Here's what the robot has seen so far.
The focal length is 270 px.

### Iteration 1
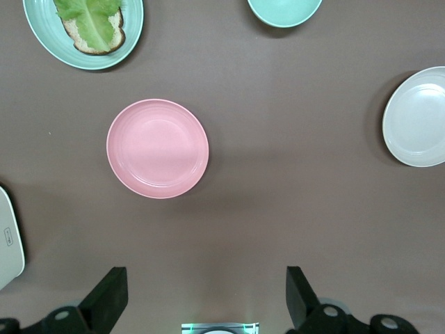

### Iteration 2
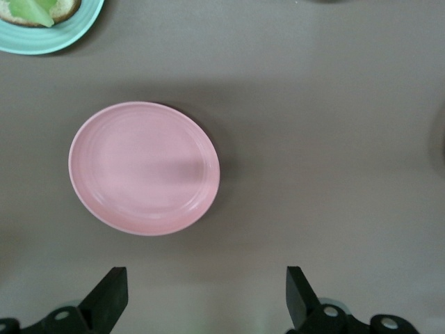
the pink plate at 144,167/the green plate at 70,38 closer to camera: The green plate.
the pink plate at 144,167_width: 197mm.
